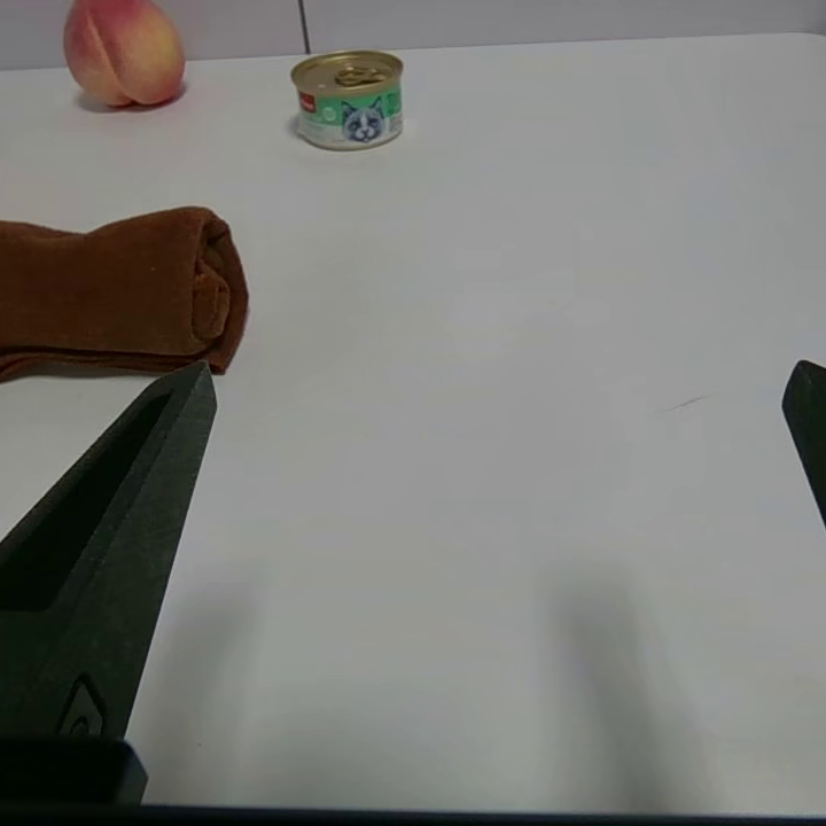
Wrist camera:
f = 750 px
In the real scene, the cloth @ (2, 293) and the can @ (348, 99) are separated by 23cm, point to point.
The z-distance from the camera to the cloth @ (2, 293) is 27cm.
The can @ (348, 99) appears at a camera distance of 43cm.
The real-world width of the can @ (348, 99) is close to 6cm.
